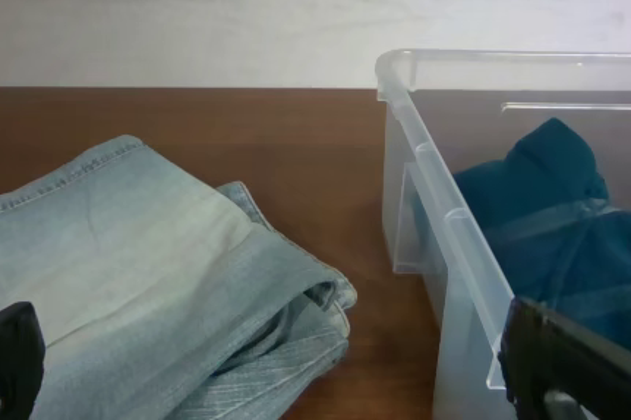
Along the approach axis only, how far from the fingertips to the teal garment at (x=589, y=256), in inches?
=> 4.9 in
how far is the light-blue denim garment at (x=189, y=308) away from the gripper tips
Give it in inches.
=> 7.2 in
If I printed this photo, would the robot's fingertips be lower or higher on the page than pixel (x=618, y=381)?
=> Higher
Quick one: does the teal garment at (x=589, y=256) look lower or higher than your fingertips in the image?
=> Higher
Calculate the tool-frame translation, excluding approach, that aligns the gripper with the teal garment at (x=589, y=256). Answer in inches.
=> Right 6.4 in; down 3.2 in
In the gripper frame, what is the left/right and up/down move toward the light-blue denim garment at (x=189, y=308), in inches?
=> Left 1.9 in; down 4.7 in
